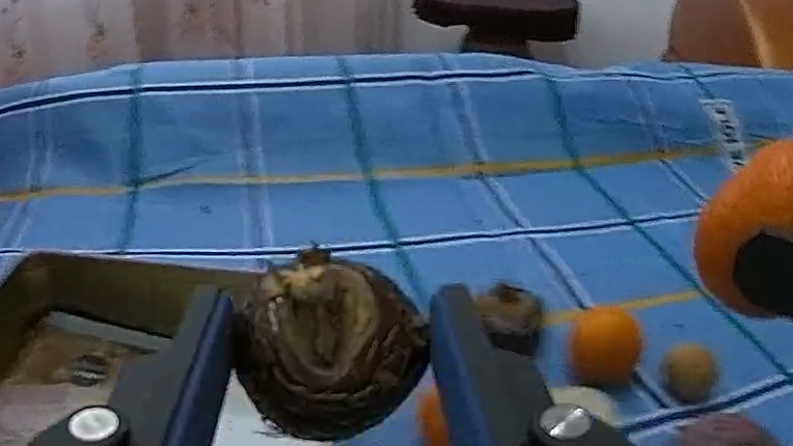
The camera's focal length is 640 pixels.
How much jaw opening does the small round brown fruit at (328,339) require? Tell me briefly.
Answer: About 3.6 centimetres.
